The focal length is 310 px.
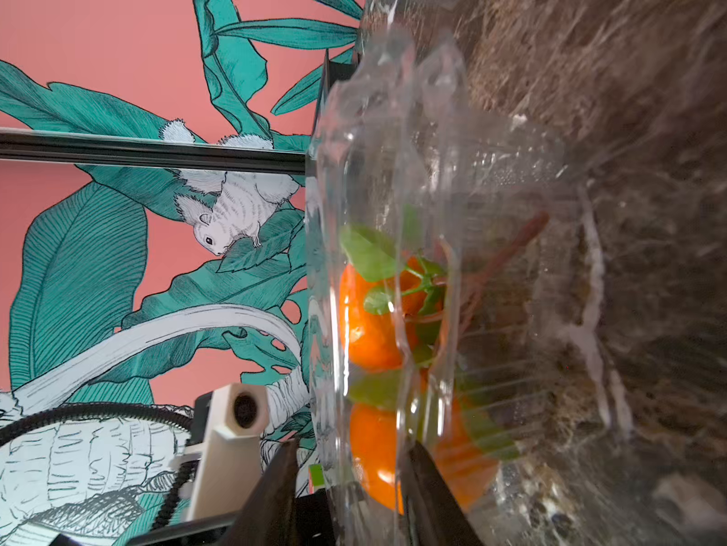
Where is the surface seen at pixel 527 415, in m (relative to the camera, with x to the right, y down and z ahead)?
(0.065, 0.053, 0.124)

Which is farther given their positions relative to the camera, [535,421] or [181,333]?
[181,333]

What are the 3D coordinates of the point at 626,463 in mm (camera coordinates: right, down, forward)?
(75, 51, 90)

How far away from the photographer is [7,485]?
421mm

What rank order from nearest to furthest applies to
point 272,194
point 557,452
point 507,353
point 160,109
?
1. point 557,452
2. point 507,353
3. point 160,109
4. point 272,194

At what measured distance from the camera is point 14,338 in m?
0.463

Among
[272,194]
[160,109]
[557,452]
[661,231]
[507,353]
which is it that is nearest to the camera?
[661,231]

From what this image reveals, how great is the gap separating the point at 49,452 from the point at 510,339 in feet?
2.216

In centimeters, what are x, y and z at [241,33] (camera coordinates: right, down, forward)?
(-15.6, -28.3, 38.7)

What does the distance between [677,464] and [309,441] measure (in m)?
0.553

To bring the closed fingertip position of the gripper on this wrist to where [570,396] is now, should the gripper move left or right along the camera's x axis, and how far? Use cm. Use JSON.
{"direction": "right", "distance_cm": 7.5}

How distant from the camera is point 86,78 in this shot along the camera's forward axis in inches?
16.82

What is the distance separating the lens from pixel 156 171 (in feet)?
1.906

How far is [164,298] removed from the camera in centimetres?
53.4

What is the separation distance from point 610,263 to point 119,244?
2.240 ft

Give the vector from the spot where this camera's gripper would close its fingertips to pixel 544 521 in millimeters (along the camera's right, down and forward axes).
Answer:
(72, 34, 23)

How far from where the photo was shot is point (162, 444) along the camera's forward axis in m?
0.483

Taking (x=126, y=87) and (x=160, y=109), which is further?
(x=160, y=109)

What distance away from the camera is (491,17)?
0.146m

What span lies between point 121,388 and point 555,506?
0.613 metres

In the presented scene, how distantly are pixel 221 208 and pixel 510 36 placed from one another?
0.579 metres

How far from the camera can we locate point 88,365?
0.480m

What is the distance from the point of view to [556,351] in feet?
0.368

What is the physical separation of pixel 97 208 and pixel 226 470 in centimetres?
59.7

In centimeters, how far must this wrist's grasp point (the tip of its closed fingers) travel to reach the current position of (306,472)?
52.6

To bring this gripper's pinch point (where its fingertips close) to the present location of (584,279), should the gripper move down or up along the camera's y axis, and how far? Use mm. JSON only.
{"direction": "up", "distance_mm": 51}

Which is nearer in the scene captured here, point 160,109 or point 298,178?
point 160,109
